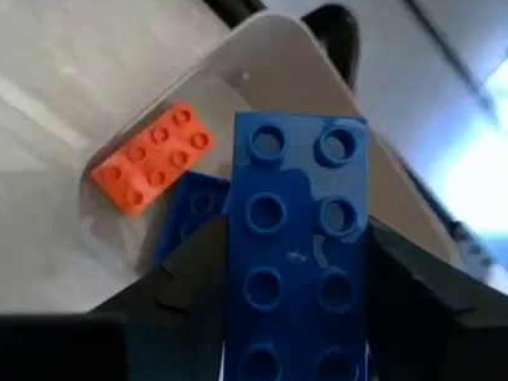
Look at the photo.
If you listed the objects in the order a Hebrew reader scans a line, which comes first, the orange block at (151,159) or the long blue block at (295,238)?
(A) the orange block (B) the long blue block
B
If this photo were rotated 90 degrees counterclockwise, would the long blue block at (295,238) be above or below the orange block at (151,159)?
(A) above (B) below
A
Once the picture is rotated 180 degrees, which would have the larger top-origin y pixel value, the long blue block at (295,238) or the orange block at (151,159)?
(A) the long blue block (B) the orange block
B
